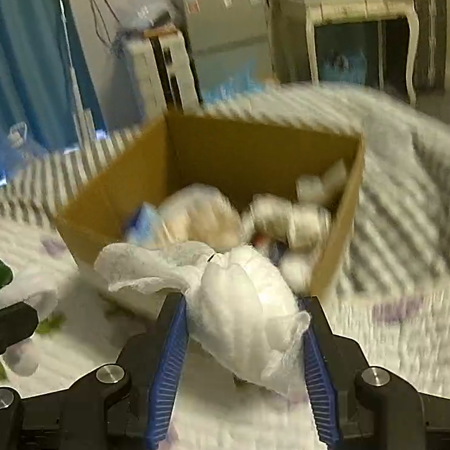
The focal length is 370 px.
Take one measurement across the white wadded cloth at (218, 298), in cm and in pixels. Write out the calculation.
Physical span ≈ 3.6 cm
Opposite edges: (193, 337), (253, 248)
Apparent span = √((253 − 193)² + (337 − 248)²) = 107 px
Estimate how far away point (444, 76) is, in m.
2.100
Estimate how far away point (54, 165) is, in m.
0.533
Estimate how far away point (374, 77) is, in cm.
228.5
